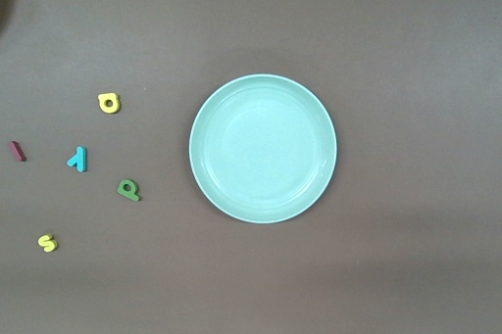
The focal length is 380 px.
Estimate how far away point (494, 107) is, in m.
0.524
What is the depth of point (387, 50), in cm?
50.3
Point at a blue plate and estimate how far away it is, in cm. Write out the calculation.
Location: (262, 140)
Edges: (262, 74), (262, 222)
Size in the image = 222 - 74 = 148 px
Real size ≈ 19.9 cm
Distance from the camera = focal length · real size / size in the image = 380 · 19.9 / 148 = 51.1 cm
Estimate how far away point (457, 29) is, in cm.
49.8
